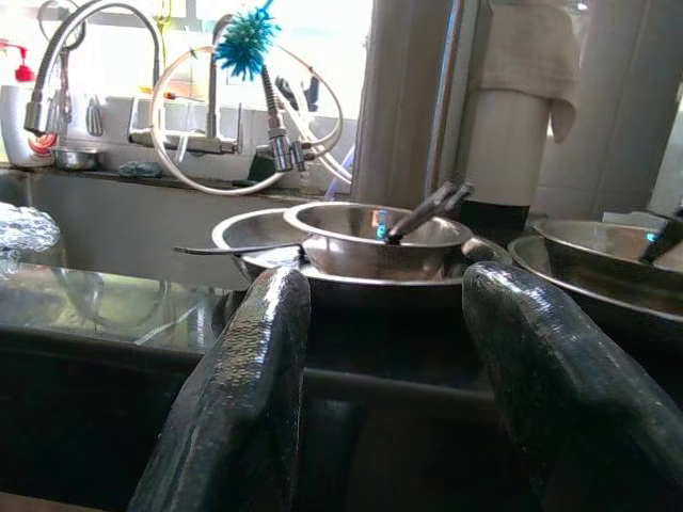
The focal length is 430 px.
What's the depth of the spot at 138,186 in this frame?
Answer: 69.3 cm.
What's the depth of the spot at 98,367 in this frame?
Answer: 20.1 cm.
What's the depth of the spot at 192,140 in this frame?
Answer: 67.4 cm.
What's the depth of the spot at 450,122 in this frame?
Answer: 41.1 cm.
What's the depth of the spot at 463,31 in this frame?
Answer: 39.0 cm.
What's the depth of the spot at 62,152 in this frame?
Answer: 72.1 cm.
